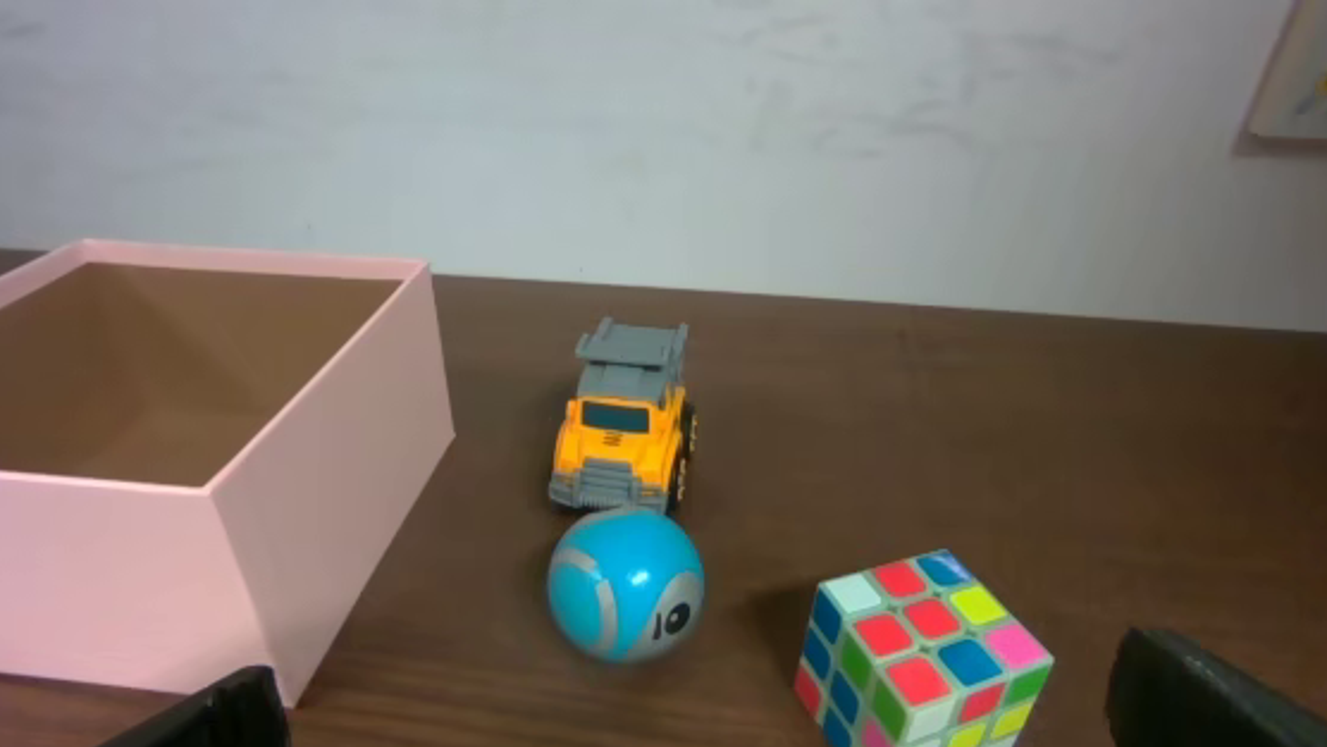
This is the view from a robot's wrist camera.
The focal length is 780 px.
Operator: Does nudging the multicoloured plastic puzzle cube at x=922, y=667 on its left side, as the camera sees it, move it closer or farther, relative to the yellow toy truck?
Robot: Farther
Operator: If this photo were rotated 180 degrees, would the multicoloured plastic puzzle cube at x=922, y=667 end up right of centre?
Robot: No
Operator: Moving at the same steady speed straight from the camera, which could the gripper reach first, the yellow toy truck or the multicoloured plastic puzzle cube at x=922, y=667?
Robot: The multicoloured plastic puzzle cube
